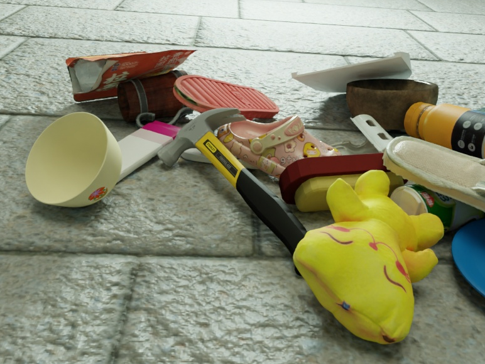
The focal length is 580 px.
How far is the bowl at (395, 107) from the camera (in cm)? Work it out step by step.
Edge pixels: (346, 101), (437, 101)
Real span ≈ 16.2 cm
Apparent span = 437 − 346 = 91 px
Depth = focal length × real span / apparent span = 580 × 16.2 / 91 = 103.3 cm
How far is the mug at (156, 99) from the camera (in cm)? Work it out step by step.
Edge pixels: (117, 89), (187, 73)
Real span ≈ 12.1 cm
Apparent span = √((187 − 117)² + (89 − 73)²) = 72 px
Depth = focal length × real span / apparent span = 580 × 12.1 / 72 = 97.5 cm
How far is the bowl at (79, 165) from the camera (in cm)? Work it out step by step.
Edge pixels: (26, 159), (122, 159)
Real span ≈ 11.8 cm
Apparent span = 122 − 26 = 96 px
Depth = focal length × real span / apparent span = 580 × 11.8 / 96 = 71.3 cm
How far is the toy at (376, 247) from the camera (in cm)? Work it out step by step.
Edge pixels: (389, 179), (320, 303)
Real span ≈ 14.4 cm
Apparent span = √((389 − 320)² + (303 − 179)²) = 142 px
Depth = focal length × real span / apparent span = 580 × 14.4 / 142 = 58.8 cm
